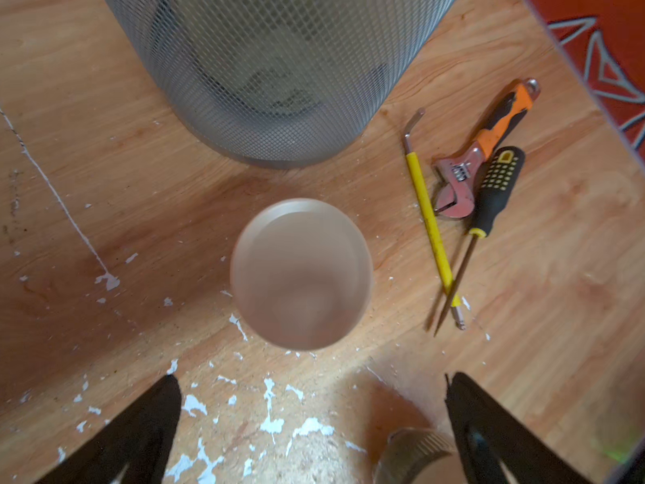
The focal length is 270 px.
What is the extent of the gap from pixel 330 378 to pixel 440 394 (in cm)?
9.7

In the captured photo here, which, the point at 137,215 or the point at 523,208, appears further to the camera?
the point at 523,208

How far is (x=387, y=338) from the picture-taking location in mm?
238

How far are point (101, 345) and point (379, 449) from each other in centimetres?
22.2

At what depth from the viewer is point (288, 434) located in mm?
208

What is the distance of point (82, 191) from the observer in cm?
20.7

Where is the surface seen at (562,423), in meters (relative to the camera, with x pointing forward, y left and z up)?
(0.258, -0.215, -0.153)

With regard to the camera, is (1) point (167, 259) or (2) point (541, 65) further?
(2) point (541, 65)

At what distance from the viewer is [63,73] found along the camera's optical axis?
219 millimetres

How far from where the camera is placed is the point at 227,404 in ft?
0.66

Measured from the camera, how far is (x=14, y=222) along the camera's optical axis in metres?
0.19

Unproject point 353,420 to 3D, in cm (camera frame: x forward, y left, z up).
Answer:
(22.0, -2.4, -13.2)

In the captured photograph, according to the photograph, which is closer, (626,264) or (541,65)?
(626,264)

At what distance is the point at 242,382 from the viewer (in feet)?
0.68

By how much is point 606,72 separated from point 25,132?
0.68 m

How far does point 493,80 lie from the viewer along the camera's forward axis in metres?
0.32

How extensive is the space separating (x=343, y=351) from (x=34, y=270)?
0.24 meters
